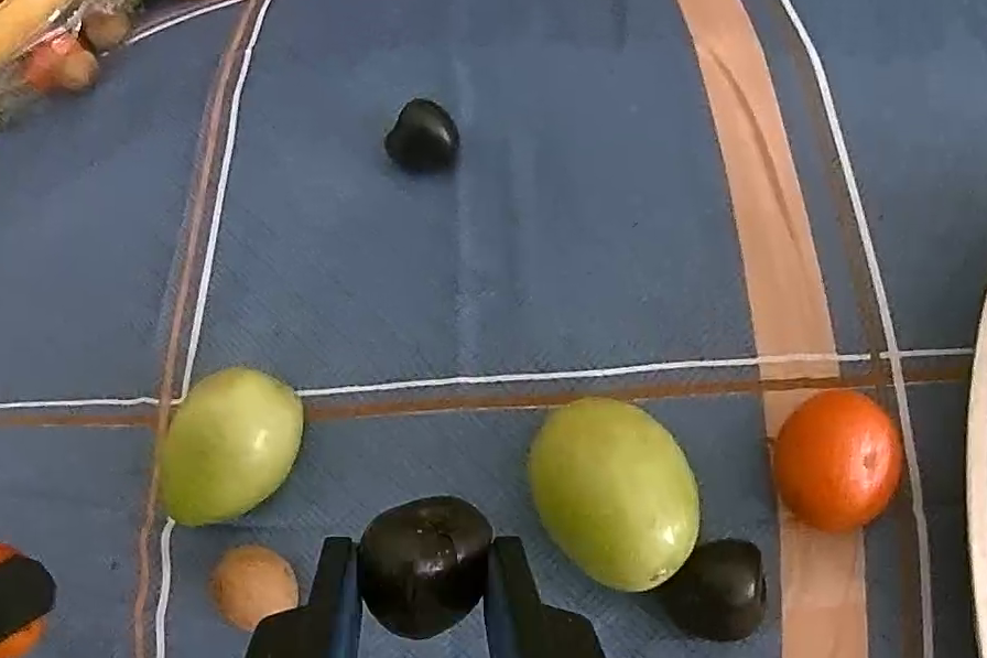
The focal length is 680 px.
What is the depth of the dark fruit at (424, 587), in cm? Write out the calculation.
True size ≈ 2.5 cm
Edge pixels: (424, 499), (424, 638)
Size in the image = 638 - 499 = 139 px
Depth = focal length × true size / size in the image = 680 × 2.5 / 139 = 12.2 cm
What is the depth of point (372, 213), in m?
0.24
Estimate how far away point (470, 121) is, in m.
0.24
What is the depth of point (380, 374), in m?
0.21
